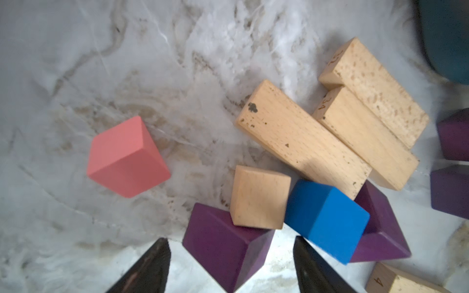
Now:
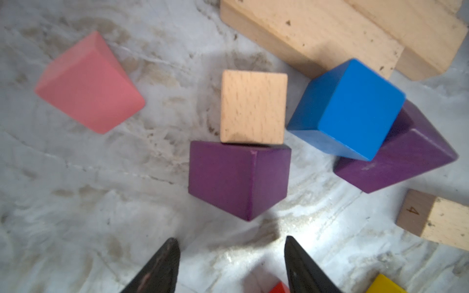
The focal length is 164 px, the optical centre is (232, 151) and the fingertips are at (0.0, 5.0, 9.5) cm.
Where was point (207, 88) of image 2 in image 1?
[223, 168]
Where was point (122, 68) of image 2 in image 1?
[156, 147]
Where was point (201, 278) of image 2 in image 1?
out of view
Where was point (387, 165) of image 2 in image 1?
[360, 249]
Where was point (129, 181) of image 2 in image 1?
[146, 239]
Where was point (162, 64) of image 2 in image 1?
[189, 145]
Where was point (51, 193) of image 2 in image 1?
[74, 244]
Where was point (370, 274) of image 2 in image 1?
out of view
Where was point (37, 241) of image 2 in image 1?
[52, 287]
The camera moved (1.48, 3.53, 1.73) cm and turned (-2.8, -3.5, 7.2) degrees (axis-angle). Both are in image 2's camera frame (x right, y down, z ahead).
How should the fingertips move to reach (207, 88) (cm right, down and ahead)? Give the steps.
Match in image 1: (223, 168)
Lens distortion: small
With the camera's turn undone = (223, 168) rotated by (2.8, 3.5, -7.2) degrees = (235, 160)
Disparity in y = 160 - 88 = 72 px
Pixels from centre = 160 - 151 = 9 px
Depth = (focal length · move down - pixels from centre · move ahead) / disparity = (164 · 3.53 - 9 · 1.73) / 72 = (578.92 - 15.57) / 72 = 563.35 / 72 = 7.8 cm
Right of the camera ≈ -1.2 cm
Down from the camera ≈ -2.8 cm
From the fingertips = (right, down, depth) - fingertips = (-1.2, -2.8, 7.8) - (0.0, 5.0, 9.5) = (-1.2, -7.8, -1.7) cm
Would the fingertips close on that exact spot? no
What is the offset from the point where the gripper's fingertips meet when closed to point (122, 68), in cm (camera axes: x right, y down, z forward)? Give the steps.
Match in image 1: (156, 147)
Lens distortion: small
With the camera's turn undone = (156, 147) rotated by (2.8, 3.5, -7.2) degrees = (167, 148)
Disparity in y = 148 - 68 = 80 px
Pixels from centre = 148 - 151 = -3 px
Depth = (focal length · move down - pixels from centre · move ahead) / disparity = (164 · 3.53 - (-3) · 1.73) / 80 = (578.92 - (-5.19)) / 80 = 584.11 / 80 = 7.3 cm
Right of the camera ≈ -4.9 cm
Down from the camera ≈ -3.4 cm
From the fingertips = (right, down, depth) - fingertips = (-4.9, -3.4, 7.3) - (0.0, 5.0, 9.5) = (-4.9, -8.4, -2.2) cm
Would the fingertips close on that exact spot? no
